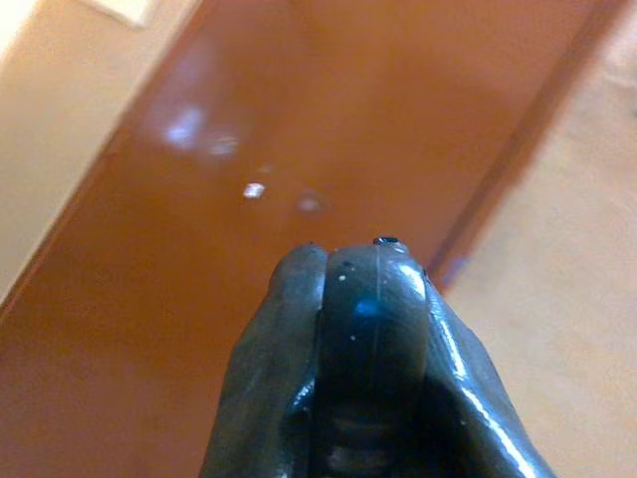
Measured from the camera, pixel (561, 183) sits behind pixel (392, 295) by 556 mm.
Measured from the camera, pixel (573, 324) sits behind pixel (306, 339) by 504 mm.
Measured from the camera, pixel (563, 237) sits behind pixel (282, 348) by 532 mm.
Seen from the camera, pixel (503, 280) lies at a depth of 618 mm.
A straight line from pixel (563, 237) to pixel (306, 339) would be 648 mm long.
